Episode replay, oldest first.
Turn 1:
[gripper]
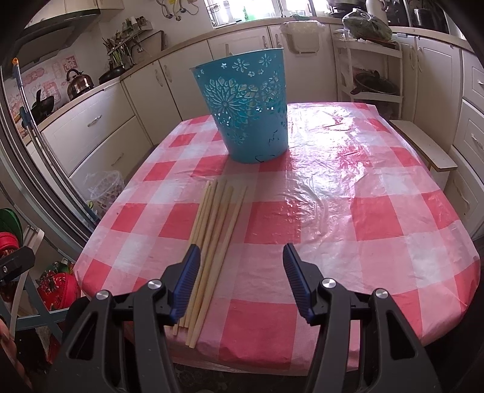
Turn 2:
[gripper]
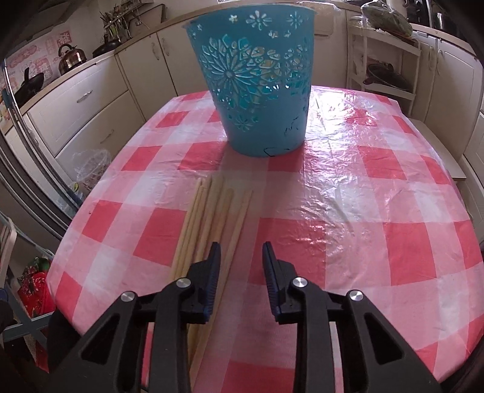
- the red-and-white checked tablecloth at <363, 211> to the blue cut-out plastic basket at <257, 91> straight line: 139 mm
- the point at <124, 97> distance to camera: 991 mm
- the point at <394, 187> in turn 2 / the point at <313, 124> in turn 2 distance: 141 mm
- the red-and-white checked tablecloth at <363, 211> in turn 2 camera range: 139 mm
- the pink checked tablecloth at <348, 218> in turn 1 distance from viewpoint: 167 mm
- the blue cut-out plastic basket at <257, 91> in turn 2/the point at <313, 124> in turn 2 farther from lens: The point at <313, 124> in turn 2
